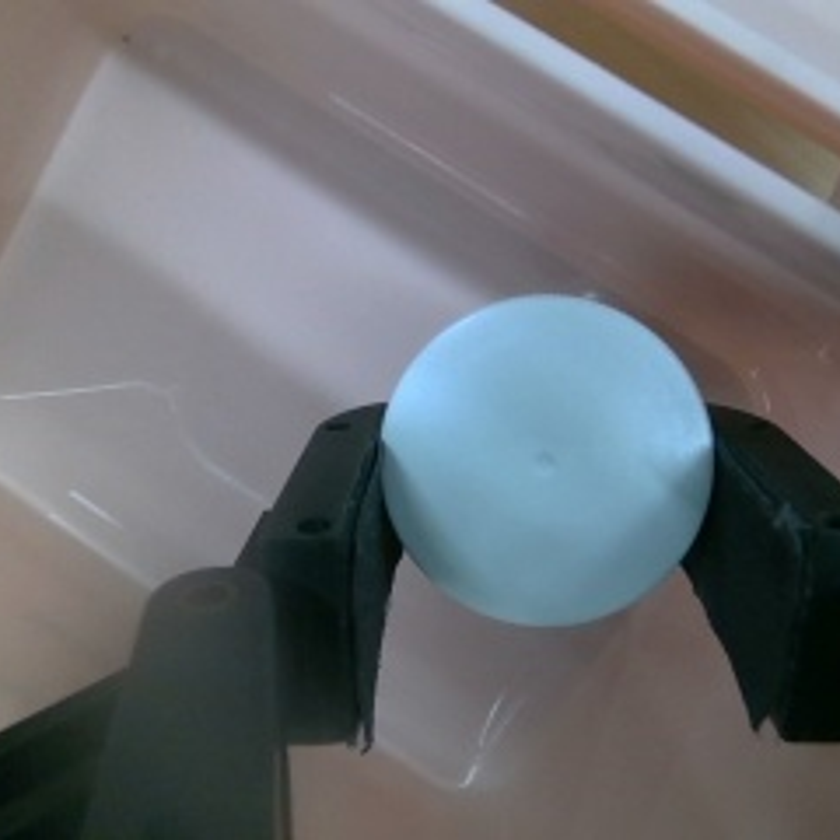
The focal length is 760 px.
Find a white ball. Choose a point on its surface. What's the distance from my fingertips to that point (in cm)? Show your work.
Where the fingertips would meet: at (531, 462), depth ≈ 11.2 cm
White ball: at (547, 421), depth ≈ 9.0 cm
Ahead = object depth − fingertip depth = 9.0 − 11.2 = -2.2 cm
Right of the fingertips ≈ 0.0 cm
Down from the fingertips ≈ -0.6 cm
Straight-line distance = √(ahead² + right² + down²) = √((-2.2)² + 0.0² + (-0.6)²) = 2.3 cm
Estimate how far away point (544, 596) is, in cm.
9.0
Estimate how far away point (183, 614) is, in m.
0.066
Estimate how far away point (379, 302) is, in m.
0.204
